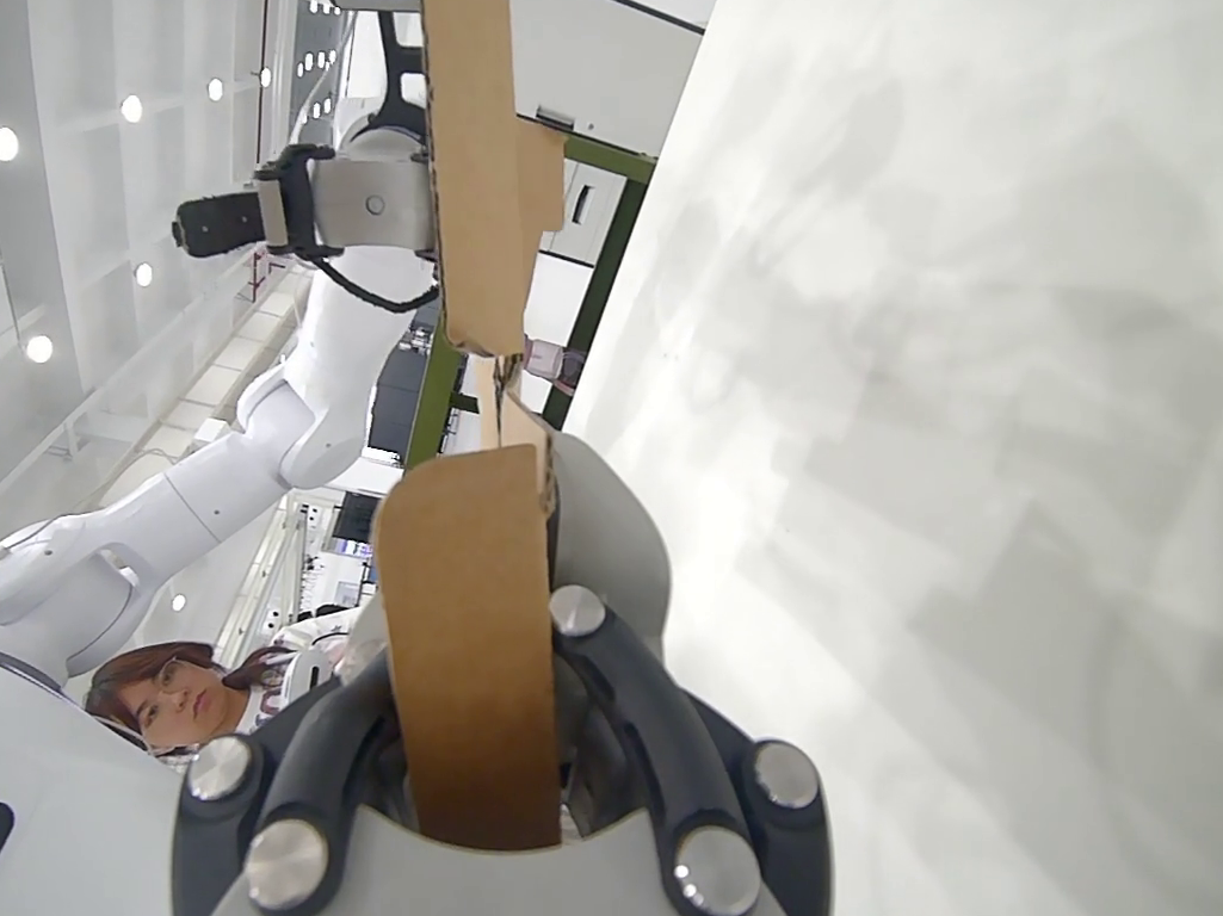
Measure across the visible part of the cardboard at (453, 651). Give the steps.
Real span ≈ 2.2 cm
Endpoints: (392, 655), (550, 647)
Span in pixels = √((550 - 392)² + (655 - 647)²) = 158 px
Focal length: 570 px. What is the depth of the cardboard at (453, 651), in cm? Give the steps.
Depth = focal length · real span / span in pixels = 570 · 2.2 / 158 = 7.9 cm
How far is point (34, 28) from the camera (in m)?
3.422
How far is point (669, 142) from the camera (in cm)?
51.0
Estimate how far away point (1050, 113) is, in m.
0.172
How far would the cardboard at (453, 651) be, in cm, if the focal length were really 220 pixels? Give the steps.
Depth = focal length · real span / span in pixels = 220 · 2.2 / 158 = 3.1 cm
